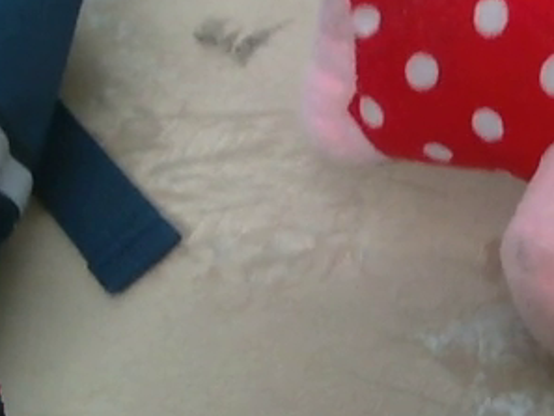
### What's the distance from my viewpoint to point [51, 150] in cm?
24.2 cm

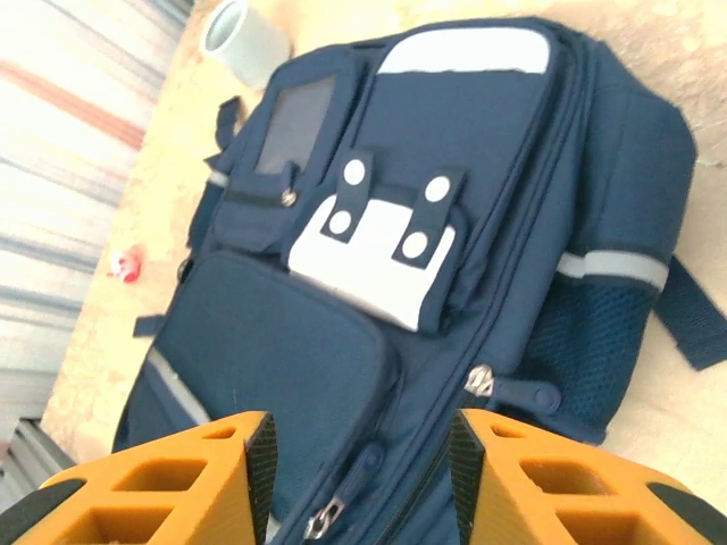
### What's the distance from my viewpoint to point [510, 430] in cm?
8.1 cm

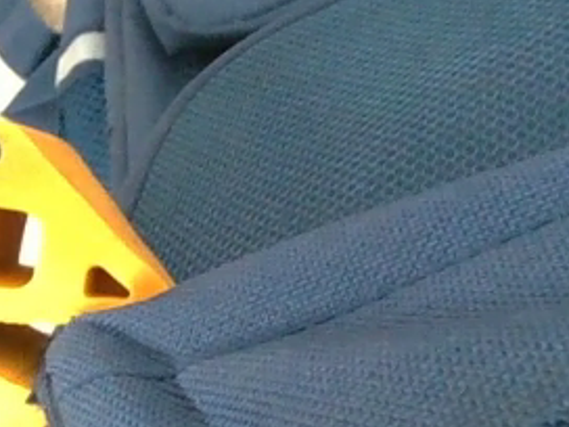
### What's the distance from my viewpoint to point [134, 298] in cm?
11.4 cm

